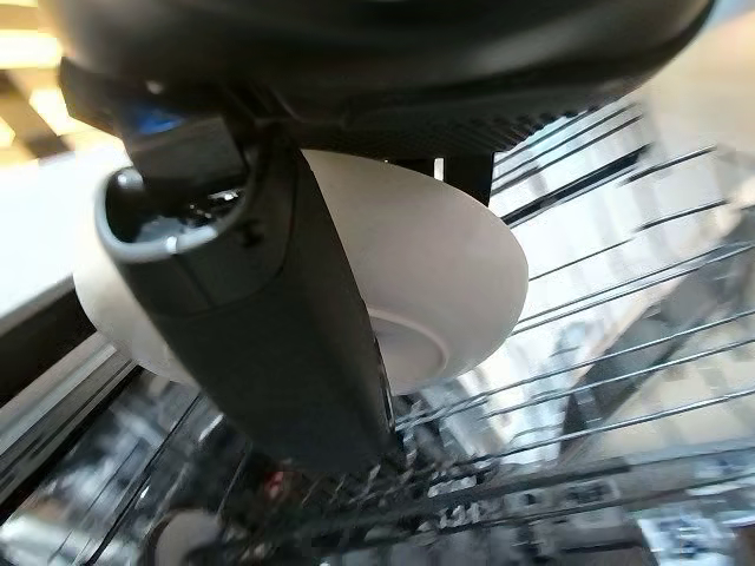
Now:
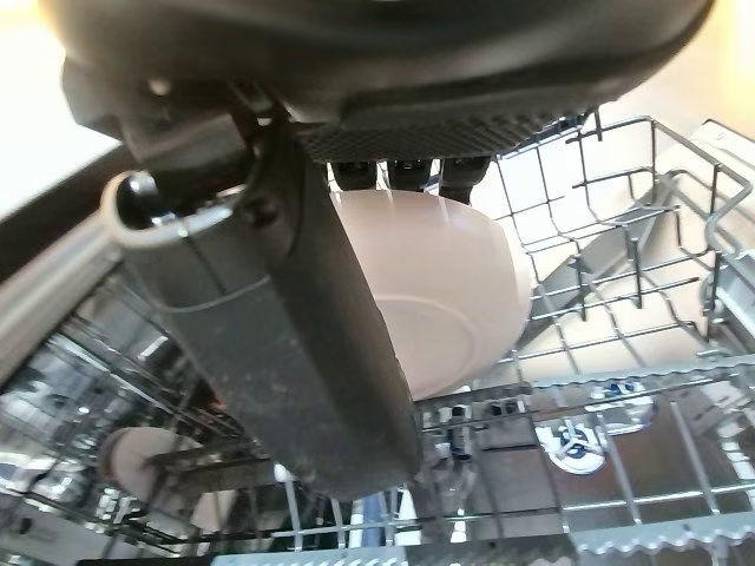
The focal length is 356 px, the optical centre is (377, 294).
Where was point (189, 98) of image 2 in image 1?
on the gripper
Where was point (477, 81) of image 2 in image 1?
on the gripper
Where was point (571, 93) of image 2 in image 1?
on the gripper
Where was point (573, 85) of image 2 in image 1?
on the gripper
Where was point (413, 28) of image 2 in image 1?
on the gripper
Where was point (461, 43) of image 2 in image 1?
on the gripper
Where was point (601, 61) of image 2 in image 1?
on the gripper
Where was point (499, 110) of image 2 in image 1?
on the gripper
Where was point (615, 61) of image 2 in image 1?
on the gripper
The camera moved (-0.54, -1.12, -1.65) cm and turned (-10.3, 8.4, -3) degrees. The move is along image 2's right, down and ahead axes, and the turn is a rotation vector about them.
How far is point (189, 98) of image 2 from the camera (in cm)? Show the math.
Match in image 1: it moves with the camera, so can't triangulate
Estimated depth ≈ 4.7 cm
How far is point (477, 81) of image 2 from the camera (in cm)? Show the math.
Match in image 1: it moves with the camera, so can't triangulate
Estimated depth ≈ 4.8 cm
